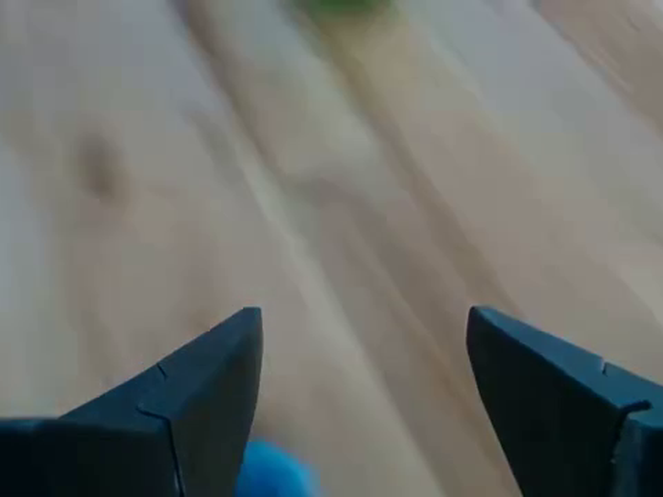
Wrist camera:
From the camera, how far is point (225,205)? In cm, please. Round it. 18 cm.
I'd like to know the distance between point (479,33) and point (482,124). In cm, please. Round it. 4 cm.
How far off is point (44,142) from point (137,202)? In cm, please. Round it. 6 cm.
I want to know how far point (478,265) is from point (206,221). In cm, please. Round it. 11 cm.
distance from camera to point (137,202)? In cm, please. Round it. 19 cm.
